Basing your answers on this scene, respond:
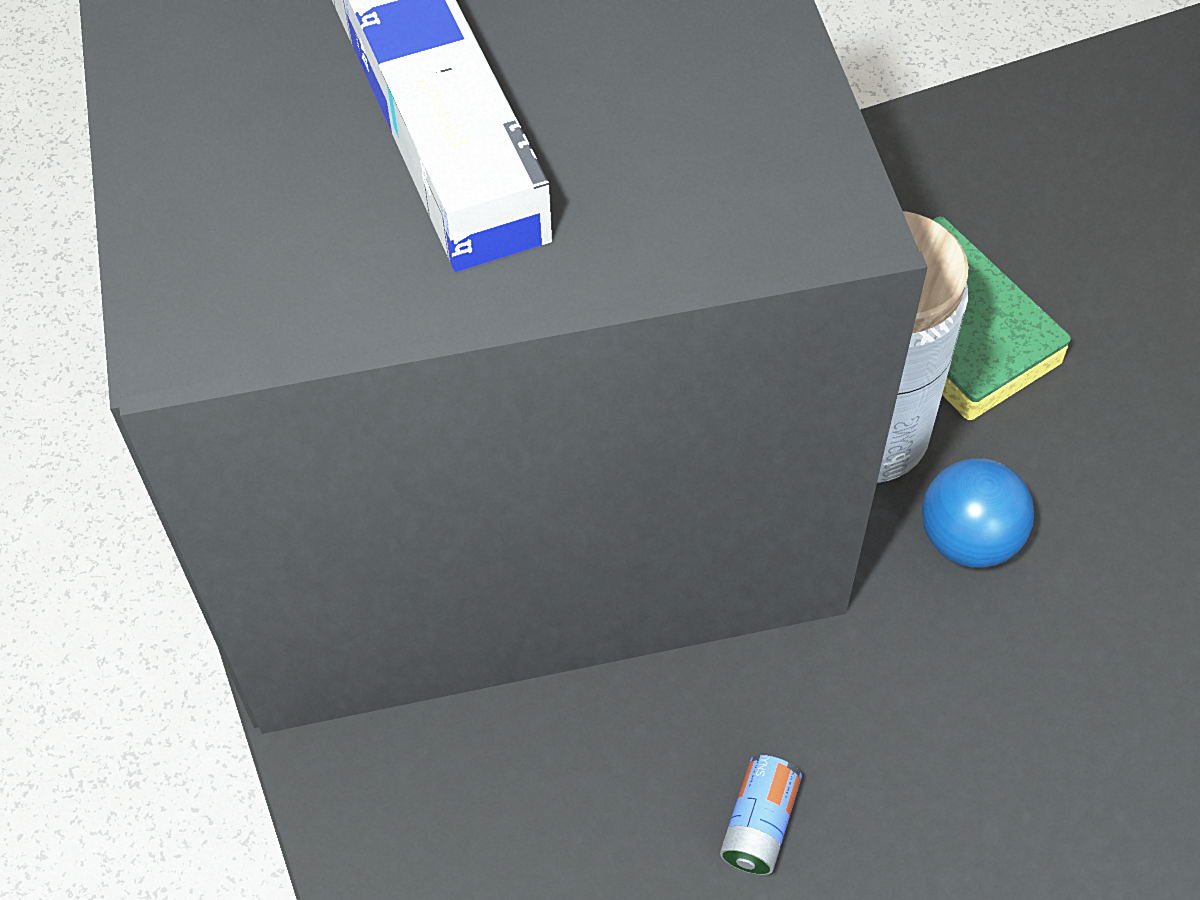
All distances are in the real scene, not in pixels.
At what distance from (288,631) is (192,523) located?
106 millimetres

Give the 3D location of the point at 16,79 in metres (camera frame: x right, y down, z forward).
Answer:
(-0.668, -0.424, 1.940)

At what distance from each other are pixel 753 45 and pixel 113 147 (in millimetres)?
265

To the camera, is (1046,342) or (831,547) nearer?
(831,547)

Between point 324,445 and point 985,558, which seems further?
point 985,558

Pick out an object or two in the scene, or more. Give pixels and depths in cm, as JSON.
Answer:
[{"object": "ball", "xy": [978, 512], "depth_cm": 85.1}]

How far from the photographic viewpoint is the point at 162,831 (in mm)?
1449

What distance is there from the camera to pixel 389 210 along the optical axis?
0.66m

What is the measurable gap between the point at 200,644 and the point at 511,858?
80.2 cm

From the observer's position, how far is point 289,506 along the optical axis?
0.68 metres

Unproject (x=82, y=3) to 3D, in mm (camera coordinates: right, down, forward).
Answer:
(-222, -192, 727)

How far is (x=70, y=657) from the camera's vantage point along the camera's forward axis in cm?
154.0

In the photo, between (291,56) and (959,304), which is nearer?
(291,56)

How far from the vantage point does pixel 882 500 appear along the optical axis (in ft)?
3.01

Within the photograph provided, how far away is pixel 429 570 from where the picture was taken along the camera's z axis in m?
0.75

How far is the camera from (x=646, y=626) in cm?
84.2

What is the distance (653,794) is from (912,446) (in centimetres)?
23.1

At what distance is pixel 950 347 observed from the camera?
2.745 ft
